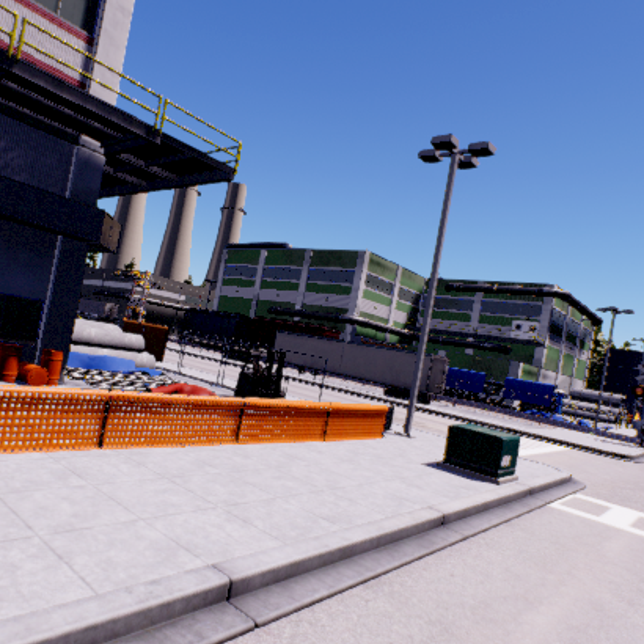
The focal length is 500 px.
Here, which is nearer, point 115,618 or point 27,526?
point 115,618

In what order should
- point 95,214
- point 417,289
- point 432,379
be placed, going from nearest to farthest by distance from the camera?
1. point 95,214
2. point 432,379
3. point 417,289

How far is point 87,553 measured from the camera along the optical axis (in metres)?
4.60

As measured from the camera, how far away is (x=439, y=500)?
9.71 metres

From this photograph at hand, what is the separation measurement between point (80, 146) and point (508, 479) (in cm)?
1549

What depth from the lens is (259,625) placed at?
179 inches

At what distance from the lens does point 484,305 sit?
2678 inches

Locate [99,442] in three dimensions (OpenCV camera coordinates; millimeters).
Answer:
(-3850, 2083, 8193)

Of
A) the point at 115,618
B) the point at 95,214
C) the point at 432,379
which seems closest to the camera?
the point at 115,618

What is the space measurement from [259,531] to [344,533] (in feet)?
4.00

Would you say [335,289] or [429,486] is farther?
[335,289]

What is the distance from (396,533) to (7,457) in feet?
19.0

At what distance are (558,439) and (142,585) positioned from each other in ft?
91.1

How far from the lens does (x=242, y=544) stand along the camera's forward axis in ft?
18.6

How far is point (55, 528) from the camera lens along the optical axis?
195 inches

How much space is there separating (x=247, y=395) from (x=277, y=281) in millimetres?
49254

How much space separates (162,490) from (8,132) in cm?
1240

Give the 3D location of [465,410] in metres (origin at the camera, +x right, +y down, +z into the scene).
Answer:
(10.70, 6.87, 40.24)

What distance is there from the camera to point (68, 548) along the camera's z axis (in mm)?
4593

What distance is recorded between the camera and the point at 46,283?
1483cm

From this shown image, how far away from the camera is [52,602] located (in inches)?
146

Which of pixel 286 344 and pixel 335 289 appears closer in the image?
pixel 286 344

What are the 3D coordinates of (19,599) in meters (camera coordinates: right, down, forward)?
(-2.39, 2.19, 3.64)
